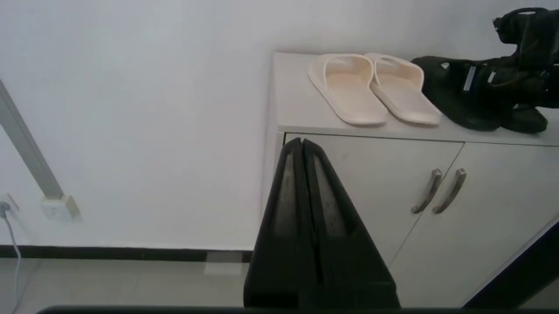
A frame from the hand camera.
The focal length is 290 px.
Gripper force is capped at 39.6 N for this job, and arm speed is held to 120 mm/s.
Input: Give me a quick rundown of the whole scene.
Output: A low white cabinet stands against a plain white wall, with a pair of pale slippers and some dark footwear on top. The gripper's dark jaws point up into the middle of the view. There's a grey strip and a small white box with a cable on the wall at left, and a light floor below.
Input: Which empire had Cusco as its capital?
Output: Cusco was the capital of the Inca Empire.
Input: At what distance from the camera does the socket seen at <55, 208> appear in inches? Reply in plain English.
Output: Looks like 26.7 in.
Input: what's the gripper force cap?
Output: 39.6 N
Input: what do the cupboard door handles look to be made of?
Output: Metal, by the look of it
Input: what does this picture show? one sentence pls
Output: A wrist-camera view of a robot gripper in front of a white cabinet with light and dark footwear on top of it.
